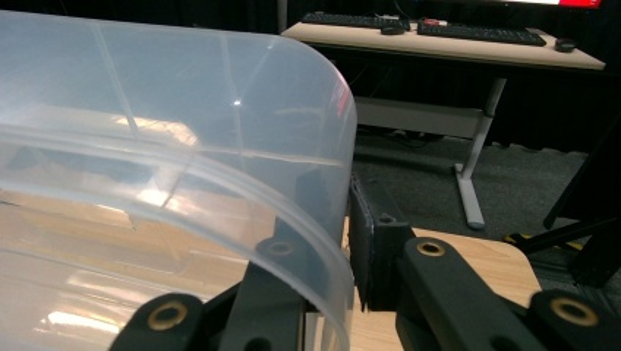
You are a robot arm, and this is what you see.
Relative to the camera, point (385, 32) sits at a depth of 111 centimetres.
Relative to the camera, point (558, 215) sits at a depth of 112 centimetres.
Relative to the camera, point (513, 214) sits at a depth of 152 centimetres.
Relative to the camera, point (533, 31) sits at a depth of 125 centimetres.
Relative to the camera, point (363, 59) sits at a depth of 101 centimetres.
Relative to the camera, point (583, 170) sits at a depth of 100 centimetres.
